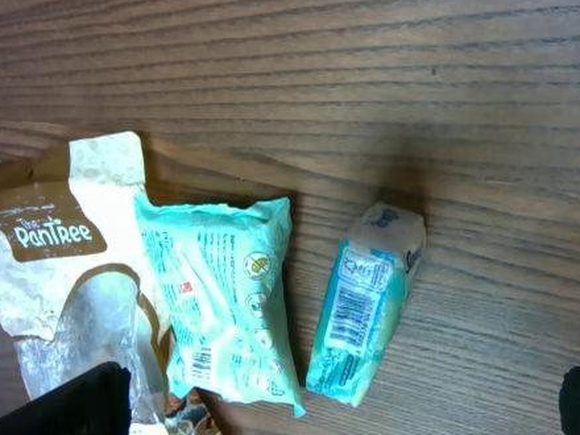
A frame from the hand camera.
Seen from the camera, is the motion left or right when the hand shifts sideways from where the beige snack pouch is to where the teal packet located at (378,259) is?
a) left
b) right
Answer: b
Cutting a taut straight cable from the camera to each object, which object, the beige snack pouch or the teal packet located at (378,259), gets the longer cable?
a) the beige snack pouch
b) the teal packet
Answer: a
Would the beige snack pouch have to move rightward in the image to sit directly above or below the teal packet located at (378,259)?
a) no
b) yes
Answer: b
A robot reported the teal packet located at (378,259) as the less distant object compared with the beige snack pouch. Was that report accurate?
a) yes
b) no
Answer: a
